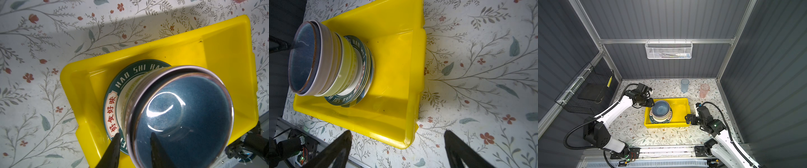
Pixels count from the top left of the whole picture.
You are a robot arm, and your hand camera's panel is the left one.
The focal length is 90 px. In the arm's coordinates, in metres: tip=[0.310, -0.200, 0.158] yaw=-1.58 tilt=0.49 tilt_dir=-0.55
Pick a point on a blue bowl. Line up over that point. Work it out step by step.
Blue bowl: at (181, 116)
Spot straight below the gripper: (130, 132)
Gap right in the image: about 0.107 m
Gap up in the image: about -0.008 m (as if seen from straight overhead; perspective puts the point's pixel above the landing spot)
Image right, in the arm's axes = (cos(yaw), sin(yaw)) = (cos(-1.58), sin(-1.58)) = (-0.009, -1.000)
Image up, in the arm's axes = (-sin(yaw), cos(yaw)) = (1.000, -0.009)
Move = gap right * image right + gap up * image up = 0.107 * (-0.009, -1.000) + (-0.008) * (1.000, -0.009) = (-0.009, -0.107) m
Goal = tip + move = (0.310, -0.200) + (-0.009, -0.107) = (0.301, -0.307) m
Distance to move = sqrt((-0.009)^2 + (-0.107)^2) = 0.107 m
Lined up before moving (within 0.02 m)? 0.107 >= 0.02, so no
